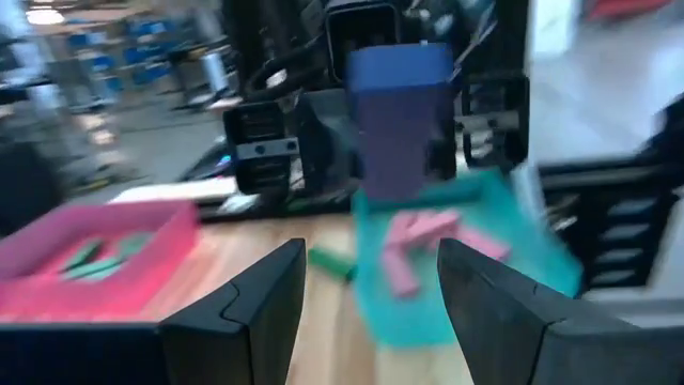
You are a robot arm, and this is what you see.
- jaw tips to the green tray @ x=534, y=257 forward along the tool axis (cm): 25
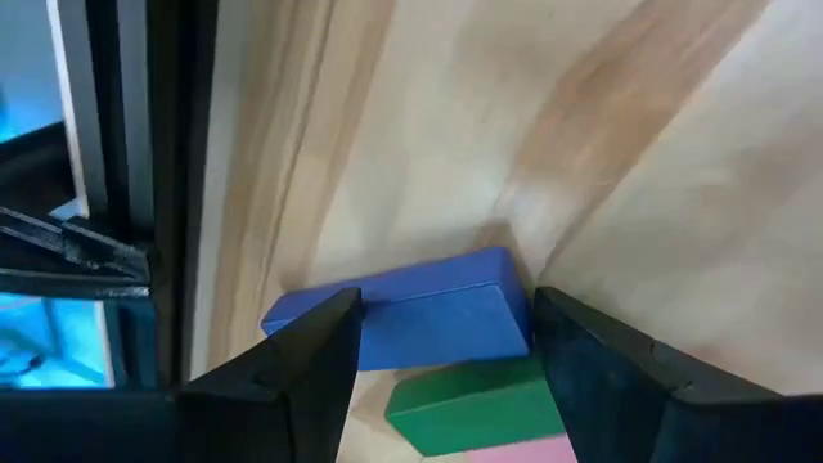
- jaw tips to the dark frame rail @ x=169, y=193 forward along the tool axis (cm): 2
